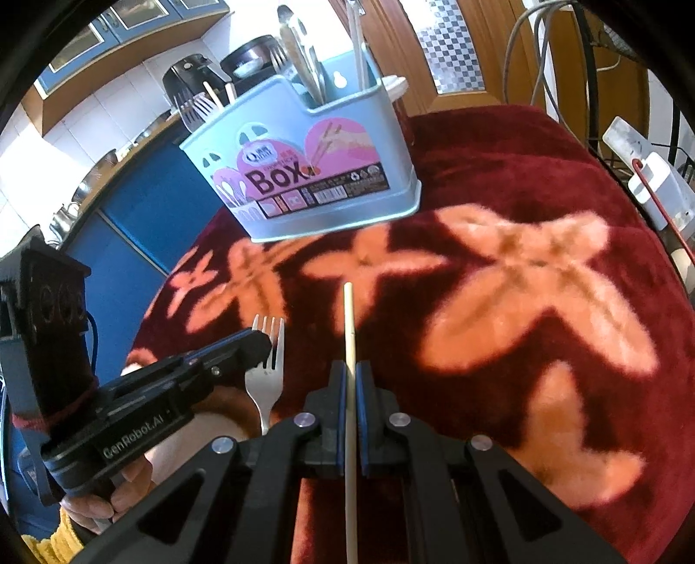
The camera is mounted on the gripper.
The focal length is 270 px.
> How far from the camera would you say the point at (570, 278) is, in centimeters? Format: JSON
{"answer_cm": 11.2}
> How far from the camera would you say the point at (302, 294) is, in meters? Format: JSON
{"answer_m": 0.191}
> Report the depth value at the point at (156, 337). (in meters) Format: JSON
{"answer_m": 0.257}
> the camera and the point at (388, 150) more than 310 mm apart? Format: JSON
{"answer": false}
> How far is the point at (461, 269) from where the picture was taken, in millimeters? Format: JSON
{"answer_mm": 149}
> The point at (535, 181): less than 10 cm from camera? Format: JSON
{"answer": false}
